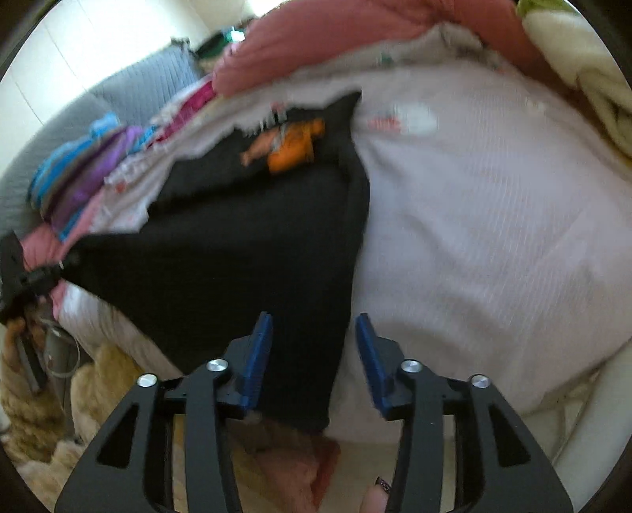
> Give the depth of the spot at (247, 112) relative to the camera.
Depth: 0.517 m.
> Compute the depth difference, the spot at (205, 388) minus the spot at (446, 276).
Close to -0.077 m.
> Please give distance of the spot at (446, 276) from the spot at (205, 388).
I'd say 0.145 m.
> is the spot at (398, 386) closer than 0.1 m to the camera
yes
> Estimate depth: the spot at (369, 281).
0.160 m from the camera.
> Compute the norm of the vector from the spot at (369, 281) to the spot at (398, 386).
Straight line: 0.094 m.
